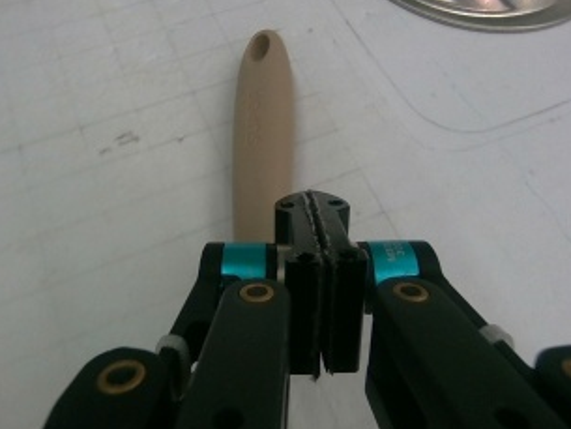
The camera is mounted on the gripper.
Q1. The spot at pixel (212, 373) further away than the spot at pixel (92, 321)?
A1. no

Q2. The spot at pixel (251, 238) is how far from the camera? In cm, please.
A2. 12.6 cm

Q3. What depth does the camera see the handle at (261, 130) at? In cm, please.
A3. 14.5 cm

Q4. Work out how far the spot at pixel (360, 221) is from the camera's viewpoint. In cm, please.
A4. 15.0 cm

Q5. Judging by depth only, is the spot at pixel (482, 409) nearer to the viewer than the spot at pixel (27, 148)?
A5. yes

Q6. Estimate how far the spot at pixel (360, 221) lies from the handle at (261, 130) in the physical scene. In cm, please.
A6. 4.9 cm

